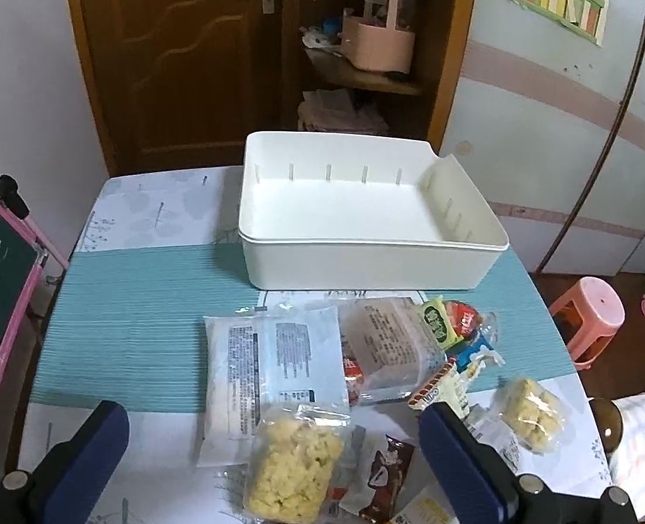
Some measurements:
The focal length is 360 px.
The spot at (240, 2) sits 3.7 ft from the camera.
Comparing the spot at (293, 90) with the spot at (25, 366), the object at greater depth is the spot at (293, 90).
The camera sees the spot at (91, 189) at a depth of 4.4 ft.
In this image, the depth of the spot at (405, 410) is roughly 1.1 ft.
